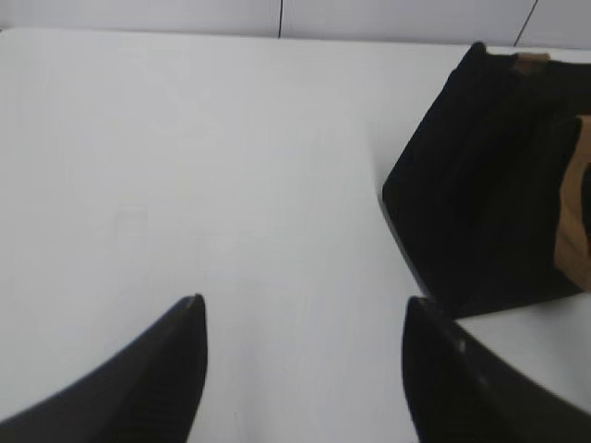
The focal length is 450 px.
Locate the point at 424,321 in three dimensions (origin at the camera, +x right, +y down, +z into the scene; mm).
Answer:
(28, 25, 102)

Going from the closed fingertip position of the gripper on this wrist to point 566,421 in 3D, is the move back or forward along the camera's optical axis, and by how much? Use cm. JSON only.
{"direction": "back", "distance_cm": 5.2}

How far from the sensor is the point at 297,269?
422 mm

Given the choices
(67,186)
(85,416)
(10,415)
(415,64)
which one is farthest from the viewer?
(415,64)

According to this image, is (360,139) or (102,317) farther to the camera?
(360,139)

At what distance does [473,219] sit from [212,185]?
0.27 metres

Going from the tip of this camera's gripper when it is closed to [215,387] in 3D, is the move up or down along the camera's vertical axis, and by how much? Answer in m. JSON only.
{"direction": "down", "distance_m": 0.104}

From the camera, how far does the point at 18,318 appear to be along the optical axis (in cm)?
37.3

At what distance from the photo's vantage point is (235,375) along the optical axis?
35.5 centimetres

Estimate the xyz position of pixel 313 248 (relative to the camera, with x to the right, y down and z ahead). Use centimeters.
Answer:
(1.5, 3.9, 44.0)

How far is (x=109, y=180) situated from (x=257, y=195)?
0.507ft

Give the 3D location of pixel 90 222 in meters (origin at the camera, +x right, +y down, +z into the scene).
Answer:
(-0.200, 0.014, 0.440)

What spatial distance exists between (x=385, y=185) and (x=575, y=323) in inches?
8.27

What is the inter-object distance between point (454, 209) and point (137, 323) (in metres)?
0.27

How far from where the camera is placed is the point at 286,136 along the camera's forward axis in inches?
21.72

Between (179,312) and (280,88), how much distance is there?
0.55 meters

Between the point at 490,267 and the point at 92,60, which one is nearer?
the point at 490,267

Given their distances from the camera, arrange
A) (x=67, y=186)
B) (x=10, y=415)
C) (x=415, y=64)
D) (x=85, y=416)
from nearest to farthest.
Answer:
(x=85, y=416), (x=10, y=415), (x=67, y=186), (x=415, y=64)

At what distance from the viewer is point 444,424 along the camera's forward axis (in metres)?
0.09

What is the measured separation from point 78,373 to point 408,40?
62.1 centimetres

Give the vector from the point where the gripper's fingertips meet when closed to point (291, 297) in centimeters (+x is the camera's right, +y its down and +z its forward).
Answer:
(-0.8, 4.7, 28.2)

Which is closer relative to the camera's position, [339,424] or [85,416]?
[85,416]

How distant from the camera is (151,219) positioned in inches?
17.66

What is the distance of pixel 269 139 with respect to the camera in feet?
1.78

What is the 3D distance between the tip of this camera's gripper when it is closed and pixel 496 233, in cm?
25.0

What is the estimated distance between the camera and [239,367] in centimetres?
35.9

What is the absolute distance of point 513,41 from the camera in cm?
71.5
